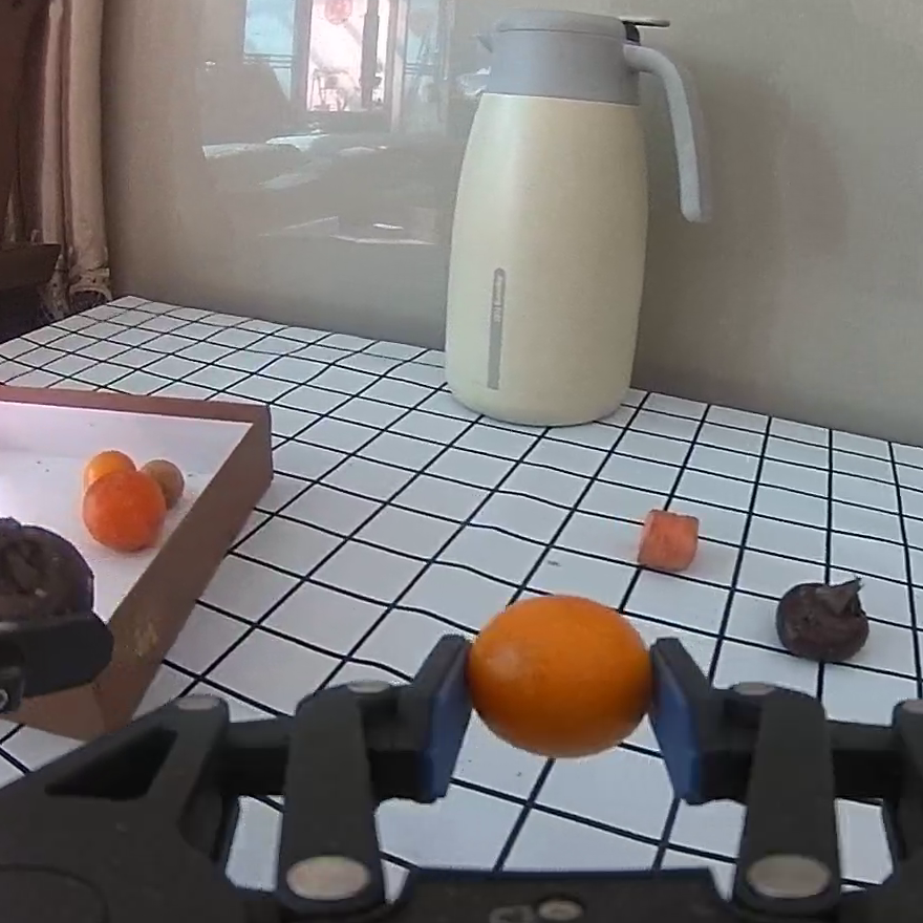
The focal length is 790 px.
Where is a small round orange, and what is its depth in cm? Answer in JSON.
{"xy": [560, 673], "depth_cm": 12.8}
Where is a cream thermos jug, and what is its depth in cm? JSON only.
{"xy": [549, 223], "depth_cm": 46.7}
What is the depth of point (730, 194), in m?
0.553
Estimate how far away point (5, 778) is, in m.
0.217
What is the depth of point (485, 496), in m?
0.440
